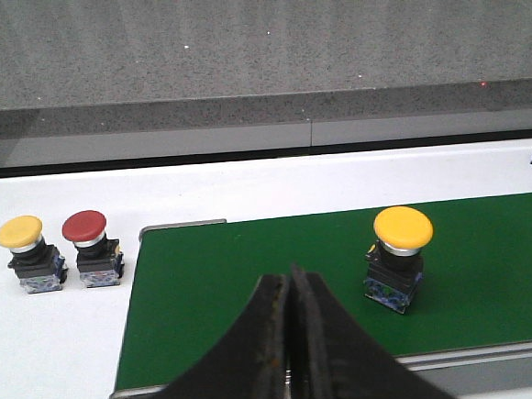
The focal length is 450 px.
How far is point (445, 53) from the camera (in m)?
0.604
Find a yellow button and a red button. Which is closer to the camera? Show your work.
Yellow button: pixel (403, 227), depth ≈ 31.0 cm
Red button: pixel (85, 225), depth ≈ 41.2 cm
Compare the depths: 31.0 < 41.2
Closer to the camera: yellow button
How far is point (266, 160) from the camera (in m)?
0.599
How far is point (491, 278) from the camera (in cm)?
35.9
